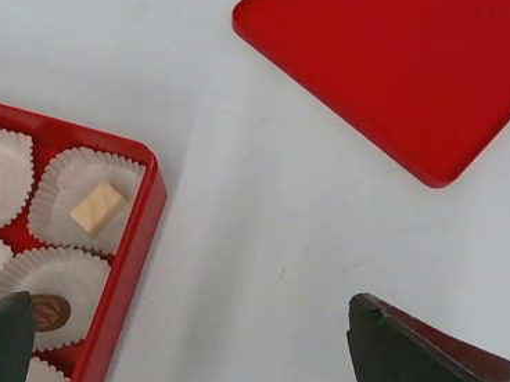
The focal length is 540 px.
1. Quick one: is the red plate at pixel (x=423, y=18) leftward of the tool tip?
no
2. How much left-right adjustment before the fingers are lined up with the chocolate at pixel (x=50, y=307)?
3.5 inches left
3. how far do the fingers have to go forward to get to the red plate at pixel (x=423, y=18)
11.5 inches
